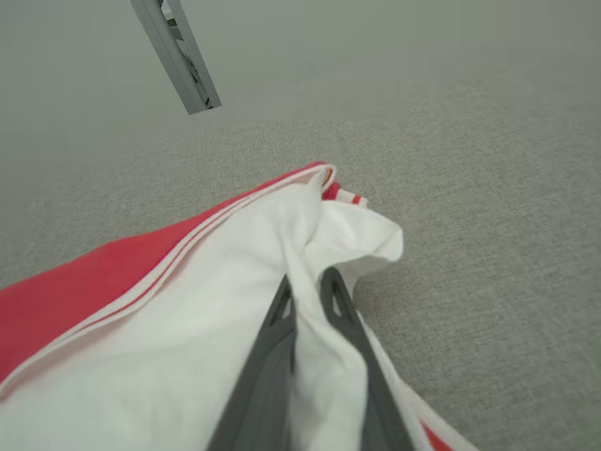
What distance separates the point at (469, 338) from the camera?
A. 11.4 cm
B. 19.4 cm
A. 11.4 cm
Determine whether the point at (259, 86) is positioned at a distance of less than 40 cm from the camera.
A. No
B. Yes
A. No
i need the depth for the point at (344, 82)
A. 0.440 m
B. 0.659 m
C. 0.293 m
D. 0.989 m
C. 0.293 m
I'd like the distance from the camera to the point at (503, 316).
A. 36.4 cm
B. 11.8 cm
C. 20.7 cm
B. 11.8 cm
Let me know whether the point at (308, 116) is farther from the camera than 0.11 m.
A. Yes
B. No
A. Yes
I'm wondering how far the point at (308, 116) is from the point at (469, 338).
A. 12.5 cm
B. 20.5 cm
B. 20.5 cm
